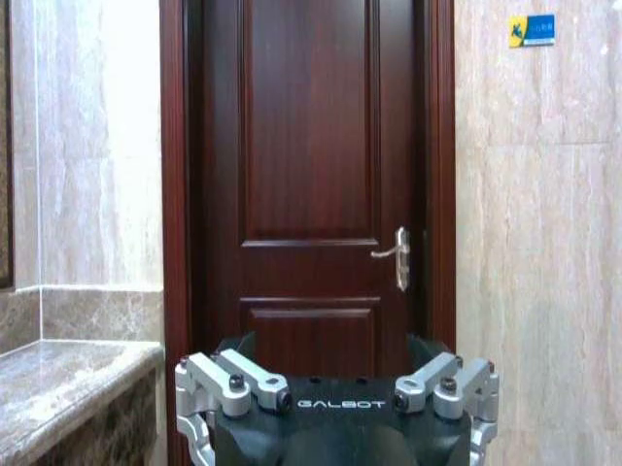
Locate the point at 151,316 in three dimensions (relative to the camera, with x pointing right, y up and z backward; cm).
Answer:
(-47.6, -17.1, -90.3)

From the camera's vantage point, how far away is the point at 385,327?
0.993 meters

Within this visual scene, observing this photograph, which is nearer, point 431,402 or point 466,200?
point 431,402

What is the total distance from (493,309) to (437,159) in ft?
1.152

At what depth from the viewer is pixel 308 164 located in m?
1.003

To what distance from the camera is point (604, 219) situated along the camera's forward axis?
0.867 metres

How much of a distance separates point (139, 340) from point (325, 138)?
2.344 ft

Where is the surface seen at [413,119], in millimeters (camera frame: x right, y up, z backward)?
(304, 277, -983)

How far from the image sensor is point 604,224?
34.14 inches

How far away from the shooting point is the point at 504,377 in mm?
870

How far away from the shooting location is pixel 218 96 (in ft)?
3.316

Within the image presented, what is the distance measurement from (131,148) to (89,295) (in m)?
0.347

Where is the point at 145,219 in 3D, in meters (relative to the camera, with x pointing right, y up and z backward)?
(-0.502, 0.040, -0.920)

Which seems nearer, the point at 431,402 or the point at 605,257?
the point at 431,402

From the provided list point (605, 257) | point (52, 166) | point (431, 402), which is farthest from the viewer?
point (52, 166)

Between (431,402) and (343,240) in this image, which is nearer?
(431,402)

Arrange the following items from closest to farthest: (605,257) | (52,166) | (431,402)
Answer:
(431,402) → (605,257) → (52,166)

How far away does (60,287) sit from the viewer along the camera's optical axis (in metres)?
0.918

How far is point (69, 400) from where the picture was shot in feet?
1.952

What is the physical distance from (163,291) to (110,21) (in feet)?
2.072

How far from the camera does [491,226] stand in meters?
0.881

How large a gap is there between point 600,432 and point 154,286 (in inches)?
50.57

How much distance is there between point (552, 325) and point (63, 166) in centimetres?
145.9
